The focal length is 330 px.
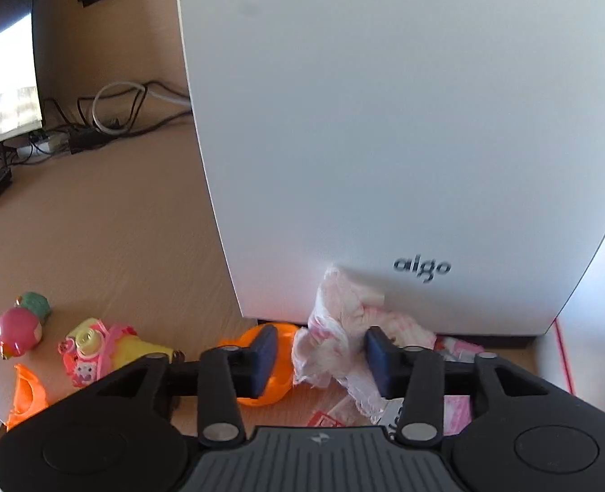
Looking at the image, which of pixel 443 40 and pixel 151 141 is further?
pixel 151 141

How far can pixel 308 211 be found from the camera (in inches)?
6.04

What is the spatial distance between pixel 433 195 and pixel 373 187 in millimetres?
27

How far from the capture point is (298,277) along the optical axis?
0.179 m

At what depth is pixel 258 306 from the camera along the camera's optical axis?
199 mm

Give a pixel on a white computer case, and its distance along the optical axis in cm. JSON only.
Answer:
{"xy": [406, 130], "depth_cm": 12.1}

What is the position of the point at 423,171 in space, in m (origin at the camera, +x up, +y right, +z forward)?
(0.031, 0.050, 0.131)

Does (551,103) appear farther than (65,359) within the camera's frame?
No

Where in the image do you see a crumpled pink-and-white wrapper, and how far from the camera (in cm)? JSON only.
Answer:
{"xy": [339, 324], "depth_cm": 12.8}

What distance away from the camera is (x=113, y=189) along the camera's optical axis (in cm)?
40.8

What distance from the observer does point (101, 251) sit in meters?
0.303

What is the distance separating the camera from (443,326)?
186mm

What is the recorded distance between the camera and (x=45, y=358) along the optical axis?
20.2 cm

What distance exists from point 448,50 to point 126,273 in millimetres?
295

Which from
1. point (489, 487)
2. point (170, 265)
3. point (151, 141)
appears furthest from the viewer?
point (151, 141)

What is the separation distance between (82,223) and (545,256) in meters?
0.451

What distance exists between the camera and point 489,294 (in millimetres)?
165

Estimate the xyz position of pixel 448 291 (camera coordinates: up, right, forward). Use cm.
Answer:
(-2.4, 7.9, 16.9)

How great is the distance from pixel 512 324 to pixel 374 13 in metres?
0.189
